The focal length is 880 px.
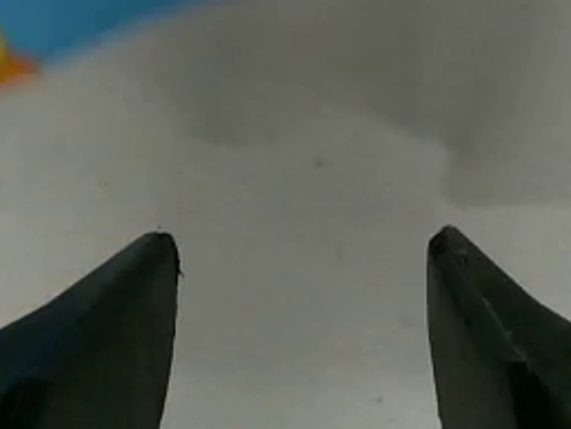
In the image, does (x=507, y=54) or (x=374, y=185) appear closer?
(x=507, y=54)

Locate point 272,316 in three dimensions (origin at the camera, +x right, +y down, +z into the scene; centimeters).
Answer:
(-0.3, 2.1, 18.6)

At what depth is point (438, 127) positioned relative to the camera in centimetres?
14.6

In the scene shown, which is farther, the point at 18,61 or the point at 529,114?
the point at 18,61

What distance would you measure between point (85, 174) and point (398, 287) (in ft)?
0.215

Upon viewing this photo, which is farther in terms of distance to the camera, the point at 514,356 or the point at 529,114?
the point at 529,114

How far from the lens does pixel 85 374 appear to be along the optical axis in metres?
0.096

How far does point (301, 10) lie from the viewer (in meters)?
0.140

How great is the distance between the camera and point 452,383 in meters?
0.121

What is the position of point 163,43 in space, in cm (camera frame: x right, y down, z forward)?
(-2.1, -3.0, 15.2)

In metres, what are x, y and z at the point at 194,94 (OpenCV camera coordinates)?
(-0.016, -0.022, 0.157)

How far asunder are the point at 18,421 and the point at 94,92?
9.5 cm

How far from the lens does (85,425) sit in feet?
0.318

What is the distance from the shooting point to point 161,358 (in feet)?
0.452

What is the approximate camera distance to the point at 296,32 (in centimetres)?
14.3

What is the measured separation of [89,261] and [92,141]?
0.106ft

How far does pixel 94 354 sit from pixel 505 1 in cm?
7.8

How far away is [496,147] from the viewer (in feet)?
0.477

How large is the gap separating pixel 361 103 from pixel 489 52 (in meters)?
0.024

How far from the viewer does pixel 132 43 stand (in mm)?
154

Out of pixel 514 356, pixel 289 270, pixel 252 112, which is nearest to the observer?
pixel 514 356

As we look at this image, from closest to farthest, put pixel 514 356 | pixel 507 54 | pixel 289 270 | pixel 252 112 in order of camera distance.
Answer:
1. pixel 514 356
2. pixel 507 54
3. pixel 252 112
4. pixel 289 270
